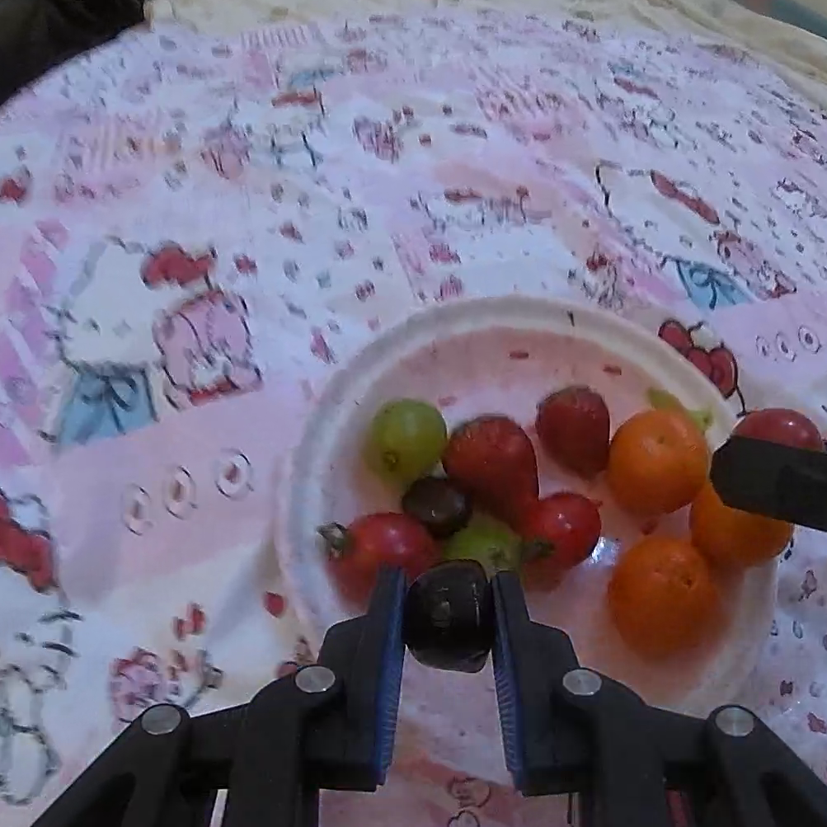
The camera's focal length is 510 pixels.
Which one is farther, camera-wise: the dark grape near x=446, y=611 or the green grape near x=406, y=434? The green grape
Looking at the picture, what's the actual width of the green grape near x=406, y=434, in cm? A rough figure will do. 3 centimetres
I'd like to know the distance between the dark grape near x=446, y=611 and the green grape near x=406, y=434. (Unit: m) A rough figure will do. 0.08 metres
